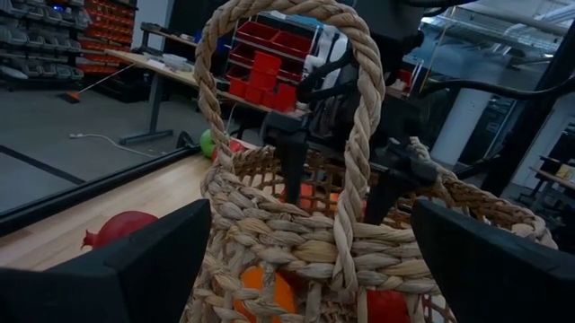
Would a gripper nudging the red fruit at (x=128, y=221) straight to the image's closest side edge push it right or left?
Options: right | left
left
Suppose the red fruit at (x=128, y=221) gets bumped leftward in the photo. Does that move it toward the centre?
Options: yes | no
no
